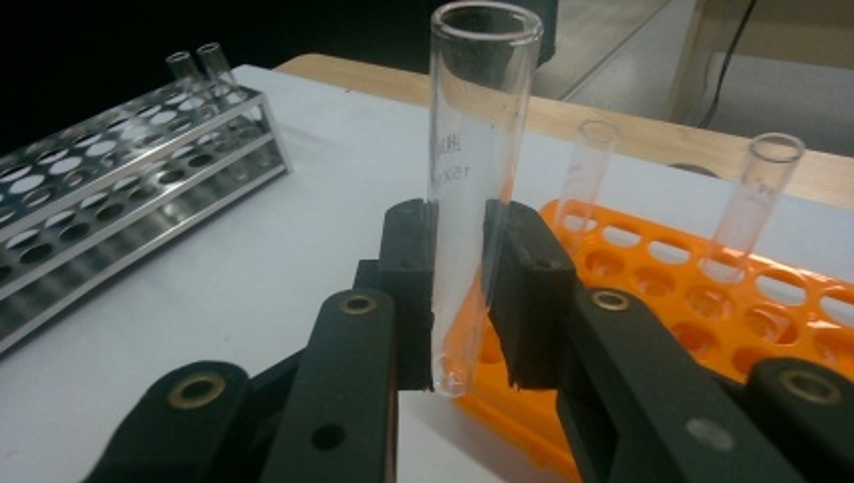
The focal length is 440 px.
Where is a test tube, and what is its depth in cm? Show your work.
Position in the image: (774, 151)
Edge pixels: (730, 196), (768, 215)
Span in the image = sqrt((768 - 730)^2 + (215 - 196)^2) = 42 px
Real span ≈ 1.5 cm
Depth = focal length * real span / span in the image = 440 * 1.5 / 42 = 15.7 cm
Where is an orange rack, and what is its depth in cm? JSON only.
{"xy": [778, 314], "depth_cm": 17.7}
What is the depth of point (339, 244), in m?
0.304
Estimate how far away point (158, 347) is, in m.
0.258
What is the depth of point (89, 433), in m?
0.223
